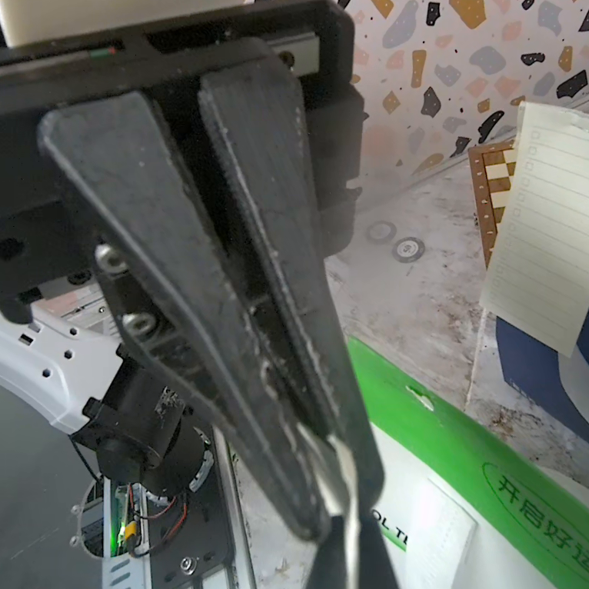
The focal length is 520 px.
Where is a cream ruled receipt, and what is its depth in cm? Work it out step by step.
Pixel: (580, 155)
Edge pixels: (526, 332), (587, 116)
Span in the image = √((587 - 526)² + (332 - 116)²) = 224 px
Real span ≈ 13.6 cm
Depth = focal length × real span / span in the image = 520 × 13.6 / 224 = 31.6 cm
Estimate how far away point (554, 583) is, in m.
0.170
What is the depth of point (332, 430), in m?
0.086
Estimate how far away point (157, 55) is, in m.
0.106
